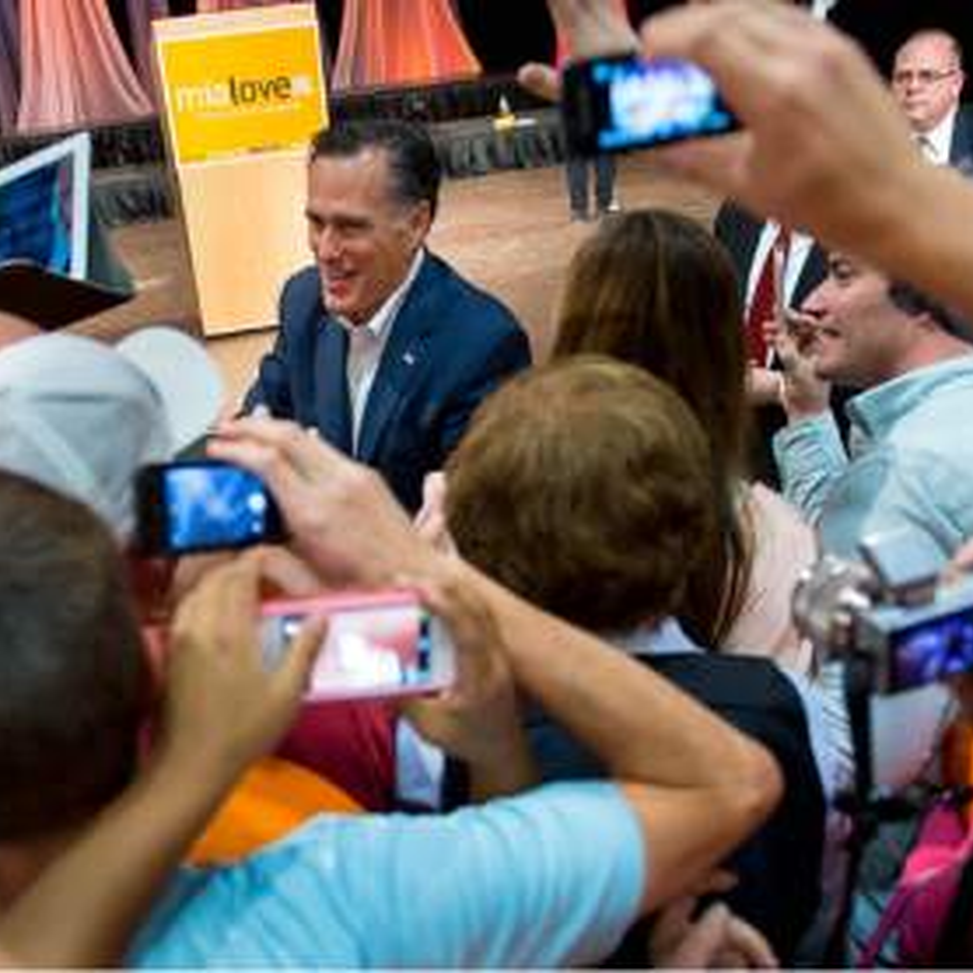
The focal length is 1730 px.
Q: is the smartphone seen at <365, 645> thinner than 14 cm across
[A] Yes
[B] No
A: A
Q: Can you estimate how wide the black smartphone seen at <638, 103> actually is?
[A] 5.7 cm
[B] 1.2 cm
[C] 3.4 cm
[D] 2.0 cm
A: A
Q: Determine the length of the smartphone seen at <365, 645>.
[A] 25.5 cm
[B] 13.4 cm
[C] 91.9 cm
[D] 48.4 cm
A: B
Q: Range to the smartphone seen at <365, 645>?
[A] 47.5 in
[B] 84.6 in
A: A
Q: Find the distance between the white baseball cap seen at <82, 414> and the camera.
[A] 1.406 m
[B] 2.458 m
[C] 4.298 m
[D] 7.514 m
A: A
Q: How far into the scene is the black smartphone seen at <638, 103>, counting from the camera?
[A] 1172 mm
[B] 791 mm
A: A
